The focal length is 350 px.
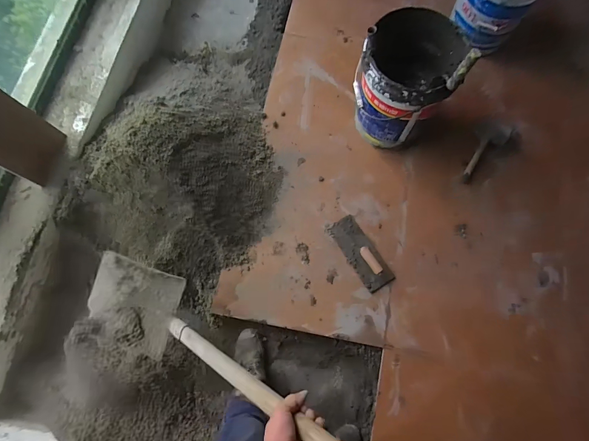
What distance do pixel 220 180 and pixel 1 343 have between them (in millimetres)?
798

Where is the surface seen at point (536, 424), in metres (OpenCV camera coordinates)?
(0.828, 0.697, 1.115)

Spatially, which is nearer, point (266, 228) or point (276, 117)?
point (266, 228)

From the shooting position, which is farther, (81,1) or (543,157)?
(81,1)

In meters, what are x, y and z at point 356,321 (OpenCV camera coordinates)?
(0.209, 0.344, 1.142)

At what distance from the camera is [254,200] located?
1236 mm

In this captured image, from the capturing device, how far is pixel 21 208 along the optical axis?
1127mm

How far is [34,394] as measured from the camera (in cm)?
117.3

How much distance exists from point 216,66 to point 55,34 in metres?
0.57

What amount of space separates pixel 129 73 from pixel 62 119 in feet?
1.01

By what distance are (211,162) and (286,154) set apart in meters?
0.31

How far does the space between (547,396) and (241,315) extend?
1.08 meters

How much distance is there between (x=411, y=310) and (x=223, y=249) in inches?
26.21

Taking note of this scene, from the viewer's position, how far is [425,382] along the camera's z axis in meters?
1.28

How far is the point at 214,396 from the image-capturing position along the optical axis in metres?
1.16

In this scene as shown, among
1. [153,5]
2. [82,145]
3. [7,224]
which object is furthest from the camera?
[153,5]

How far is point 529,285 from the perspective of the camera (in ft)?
3.93

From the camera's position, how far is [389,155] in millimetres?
1321

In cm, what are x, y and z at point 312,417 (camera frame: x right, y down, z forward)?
(2.9, 30.9, 52.6)

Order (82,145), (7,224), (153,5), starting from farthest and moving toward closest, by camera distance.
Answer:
(153,5) → (82,145) → (7,224)

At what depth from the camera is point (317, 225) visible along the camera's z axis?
4.078 feet

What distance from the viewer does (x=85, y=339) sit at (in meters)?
0.95

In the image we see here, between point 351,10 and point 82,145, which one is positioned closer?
point 82,145
